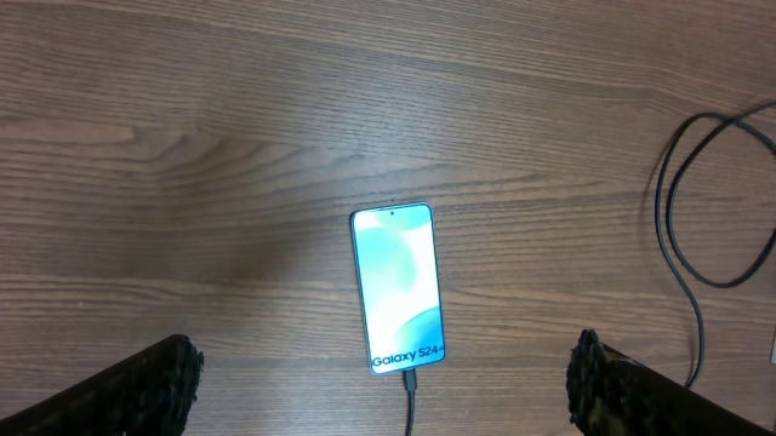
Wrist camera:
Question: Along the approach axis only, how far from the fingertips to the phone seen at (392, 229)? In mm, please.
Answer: about 249 millimetres

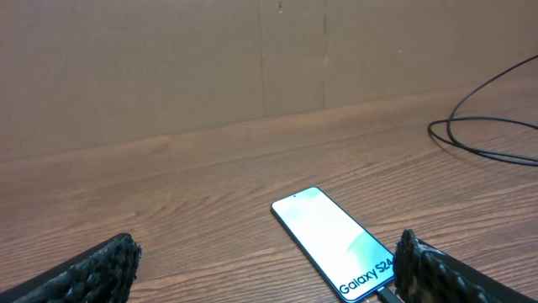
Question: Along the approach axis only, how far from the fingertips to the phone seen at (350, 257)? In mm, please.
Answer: about 140 millimetres

